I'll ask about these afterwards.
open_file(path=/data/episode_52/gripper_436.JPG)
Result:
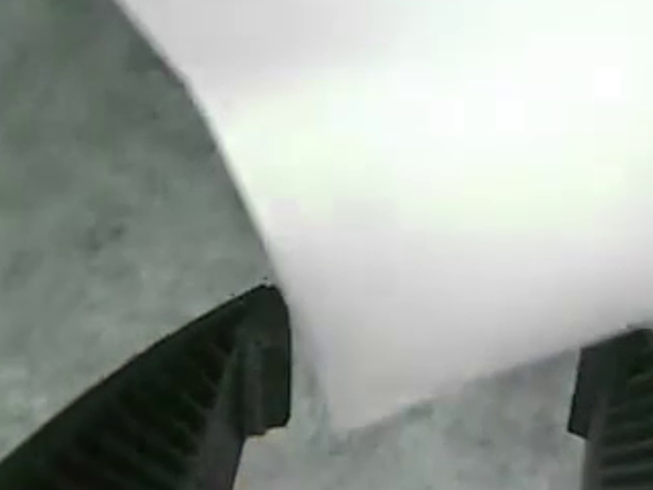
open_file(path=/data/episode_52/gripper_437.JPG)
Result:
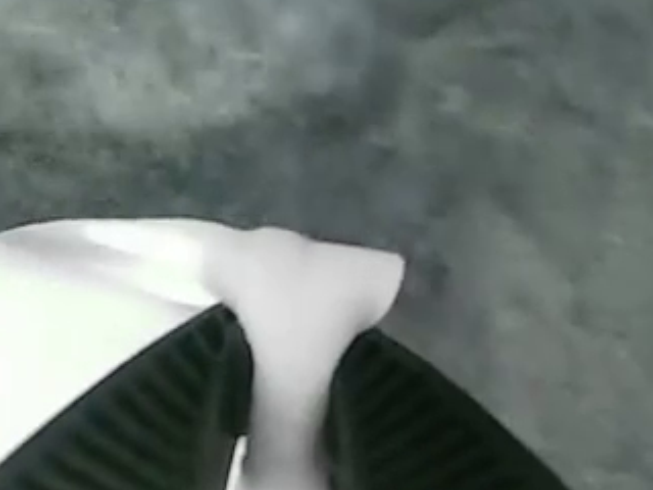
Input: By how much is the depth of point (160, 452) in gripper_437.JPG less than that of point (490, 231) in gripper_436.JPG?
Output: 2.2 cm
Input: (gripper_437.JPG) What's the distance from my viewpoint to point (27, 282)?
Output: 13.8 cm
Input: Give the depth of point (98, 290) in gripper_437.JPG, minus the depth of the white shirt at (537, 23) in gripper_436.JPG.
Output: 3.3 cm
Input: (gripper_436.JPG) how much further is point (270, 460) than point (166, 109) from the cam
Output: 4.1 cm
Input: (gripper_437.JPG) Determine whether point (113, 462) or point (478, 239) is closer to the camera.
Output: Point (113, 462)
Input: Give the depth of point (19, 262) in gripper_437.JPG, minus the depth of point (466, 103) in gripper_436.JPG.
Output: 2.6 cm
